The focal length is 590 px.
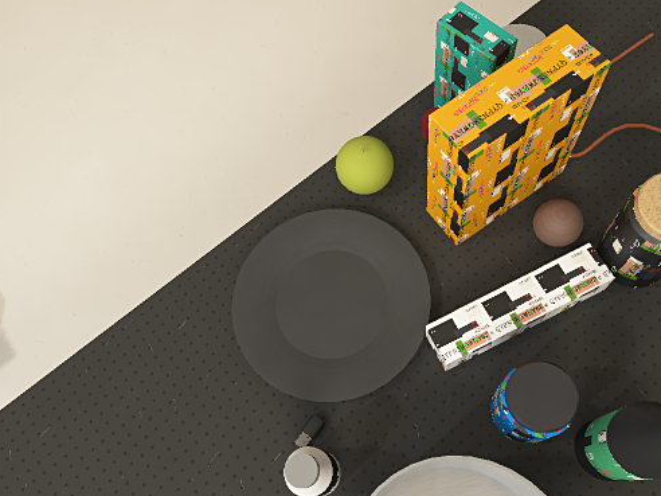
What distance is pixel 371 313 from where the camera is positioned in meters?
0.68

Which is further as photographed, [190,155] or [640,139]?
[190,155]

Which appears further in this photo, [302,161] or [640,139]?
[302,161]

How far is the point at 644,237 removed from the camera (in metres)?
0.55

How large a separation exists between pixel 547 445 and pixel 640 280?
0.20 metres

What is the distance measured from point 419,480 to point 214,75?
1.30 metres

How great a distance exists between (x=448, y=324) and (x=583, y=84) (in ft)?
0.89

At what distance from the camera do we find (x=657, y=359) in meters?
0.62

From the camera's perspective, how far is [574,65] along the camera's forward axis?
1.752 feet

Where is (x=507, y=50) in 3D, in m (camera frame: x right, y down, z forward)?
(0.181, -0.202, 0.601)

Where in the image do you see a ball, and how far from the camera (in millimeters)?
(558, 222), 640 millimeters

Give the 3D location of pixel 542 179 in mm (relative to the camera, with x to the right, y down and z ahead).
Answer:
(249, -81, 690)

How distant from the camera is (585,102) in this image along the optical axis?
0.57 m

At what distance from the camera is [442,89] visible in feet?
2.34

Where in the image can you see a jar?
(535, 402)

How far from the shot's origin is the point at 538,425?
0.51 meters

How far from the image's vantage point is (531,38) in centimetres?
75.4

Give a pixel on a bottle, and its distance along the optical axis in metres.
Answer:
(312, 472), 0.529 metres

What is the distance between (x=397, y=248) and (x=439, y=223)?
2.42 inches
